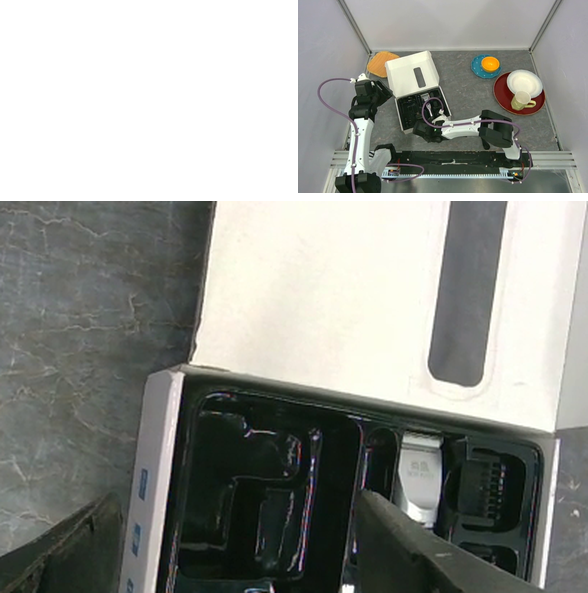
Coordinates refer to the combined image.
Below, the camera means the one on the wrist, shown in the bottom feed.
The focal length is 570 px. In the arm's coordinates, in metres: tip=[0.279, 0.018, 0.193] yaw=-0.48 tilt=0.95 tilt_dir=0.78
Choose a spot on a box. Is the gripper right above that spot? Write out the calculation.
Box: at (146, 562)
Where the gripper would land: (110, 469)
Error right in the image ~ 0.006 m
Error up in the image ~ -0.042 m
Image right, in the arm's axes = (cos(yaw), sin(yaw)) = (cos(-0.48), sin(-0.48)) = (0.887, -0.462)
Image up, in the arm's axes = (-sin(yaw), cos(yaw)) = (0.462, 0.887)
Move = error right * image right + error up * image up = 0.006 * (0.887, -0.462) + (-0.042) * (0.462, 0.887) = (-0.014, -0.040) m
New position = tip + move = (0.279, 0.018) + (-0.014, -0.040) = (0.265, -0.022) m
Length of the move = sqrt((-0.014)**2 + (-0.040)**2) = 0.042 m
Lined up (within 0.02 m)? 0.042 >= 0.02, so no
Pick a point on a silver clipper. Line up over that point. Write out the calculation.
Silver clipper: at (422, 473)
Where the gripper would land: (110, 469)
Error right in the image ~ 0.184 m
Error up in the image ~ -0.005 m
Image right, in the arm's axes = (cos(yaw), sin(yaw)) = (cos(-0.48), sin(-0.48)) = (0.887, -0.462)
Image up, in the arm's axes = (-sin(yaw), cos(yaw)) = (0.462, 0.887)
Move = error right * image right + error up * image up = 0.184 * (0.887, -0.462) + (-0.005) * (0.462, 0.887) = (0.161, -0.089) m
New position = tip + move = (0.279, 0.018) + (0.161, -0.089) = (0.440, -0.071) m
Length of the move = sqrt(0.161**2 + (-0.089)**2) = 0.184 m
Lined up to begin with (within 0.02 m)? 0.184 >= 0.02, so no
